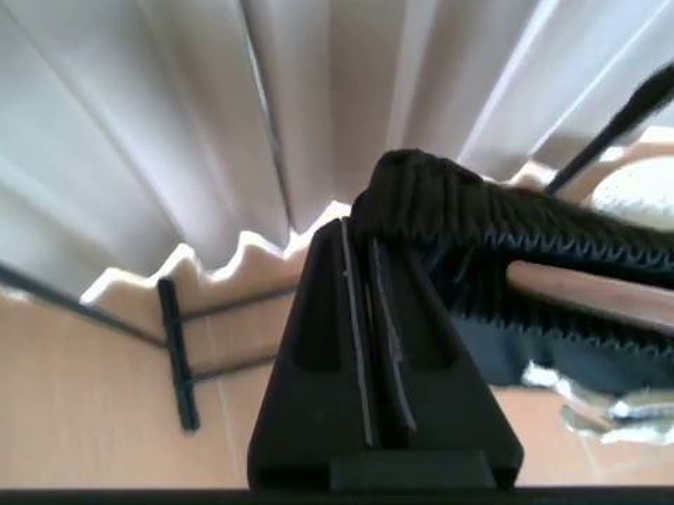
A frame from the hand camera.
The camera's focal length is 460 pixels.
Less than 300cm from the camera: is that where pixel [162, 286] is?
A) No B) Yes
B)
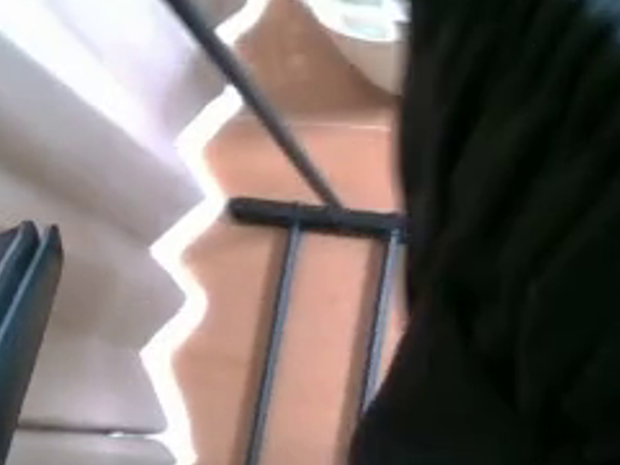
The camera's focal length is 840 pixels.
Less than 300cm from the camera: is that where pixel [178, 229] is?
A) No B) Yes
B)
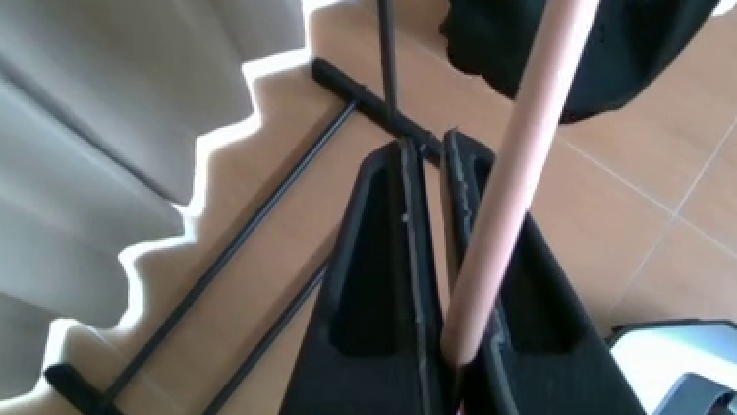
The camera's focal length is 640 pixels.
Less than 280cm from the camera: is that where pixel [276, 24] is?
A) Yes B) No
A)
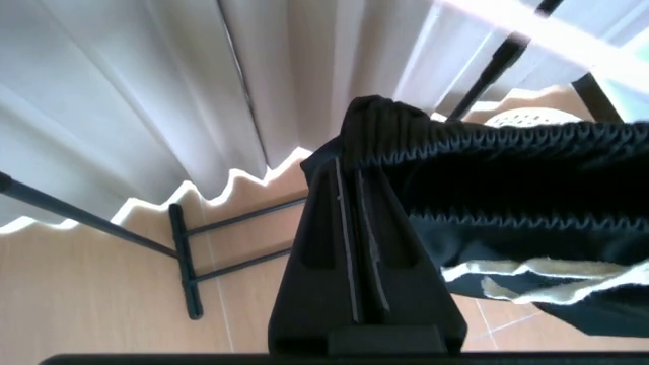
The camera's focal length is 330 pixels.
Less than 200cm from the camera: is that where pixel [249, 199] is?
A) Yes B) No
A)
